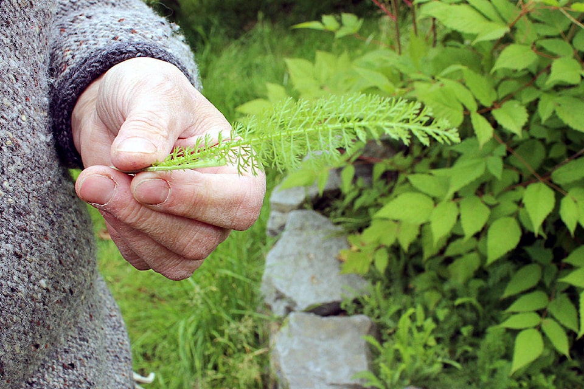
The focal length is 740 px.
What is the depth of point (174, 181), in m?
0.358
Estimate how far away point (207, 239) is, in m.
0.390
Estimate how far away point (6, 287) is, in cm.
35.5
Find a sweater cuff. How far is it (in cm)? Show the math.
Position in the image: (85, 78)
Endpoints: (53, 126), (149, 44)
Size in the image = sqrt((149 - 53)**2 + (126 - 44)**2) = 126 px
True size ~ 6.9 cm
Distance from the camera = focal length * true size / size in the image = 740 * 6.9 / 126 = 40.5 cm
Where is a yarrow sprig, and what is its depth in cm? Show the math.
Position in the image: (311, 133)
Endpoints: (143, 169), (444, 121)
Size in the image = sqrt((444 - 143)**2 + (169 - 121)**2) = 305 px
True size ~ 14.3 cm
Distance from the camera = focal length * true size / size in the image = 740 * 14.3 / 305 = 34.7 cm
